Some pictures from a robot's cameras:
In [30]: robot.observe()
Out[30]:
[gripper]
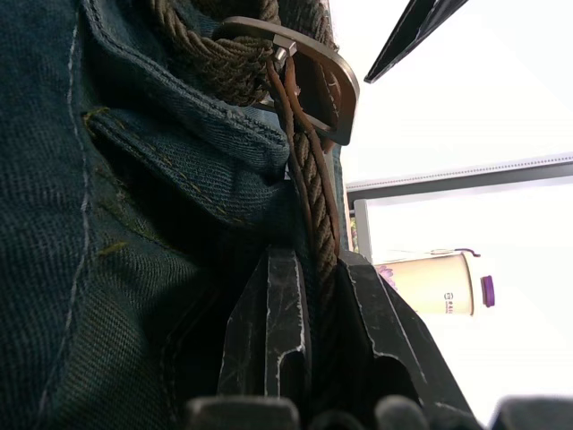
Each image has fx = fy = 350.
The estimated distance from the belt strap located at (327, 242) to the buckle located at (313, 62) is 5.8 cm.
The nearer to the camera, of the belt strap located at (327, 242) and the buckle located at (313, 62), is the belt strap.
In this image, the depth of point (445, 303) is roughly 45.9 cm.
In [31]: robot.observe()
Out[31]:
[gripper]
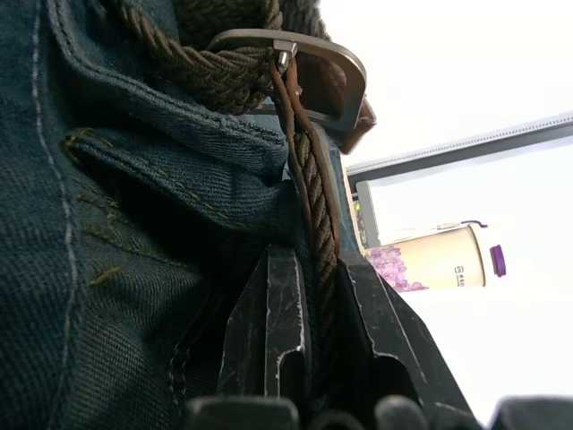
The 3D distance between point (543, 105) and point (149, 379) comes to 90.5 cm.
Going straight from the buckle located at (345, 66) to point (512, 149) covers 80.1 cm.
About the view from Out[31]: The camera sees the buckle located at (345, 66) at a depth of 10.3 cm.
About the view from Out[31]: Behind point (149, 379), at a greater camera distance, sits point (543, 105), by 65.1 cm.
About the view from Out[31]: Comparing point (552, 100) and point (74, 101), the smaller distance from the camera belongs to point (74, 101).
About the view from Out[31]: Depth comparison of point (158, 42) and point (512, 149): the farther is point (512, 149).
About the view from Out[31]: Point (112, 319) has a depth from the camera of 7.4 cm.
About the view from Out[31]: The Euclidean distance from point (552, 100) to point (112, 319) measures 91.3 cm.
